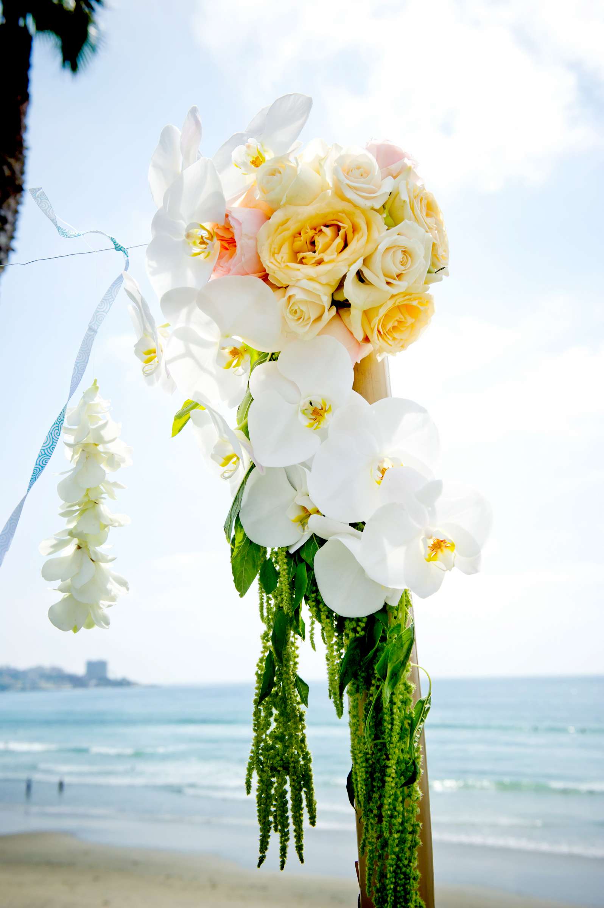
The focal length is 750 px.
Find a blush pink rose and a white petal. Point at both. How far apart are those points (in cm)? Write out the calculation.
Blush pink rose: at (240, 243), depth ≈ 58.2 cm
White petal: at (244, 311), depth ≈ 55.8 cm
Gap in the image plane ≈ 5.7 cm
Depth gap = 58.2 − 55.8 = 2.4 cm
Straight-line distance = √(gap in the image plane² + depth gap²) = √(5.7² + 2.4²) = 6.2 cm
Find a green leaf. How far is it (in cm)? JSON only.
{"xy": [244, 559], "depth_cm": 60.0}
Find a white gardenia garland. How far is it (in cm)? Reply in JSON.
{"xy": [87, 516], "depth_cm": 71.8}
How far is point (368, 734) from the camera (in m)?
0.558
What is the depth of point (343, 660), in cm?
56.6
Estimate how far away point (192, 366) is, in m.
0.590
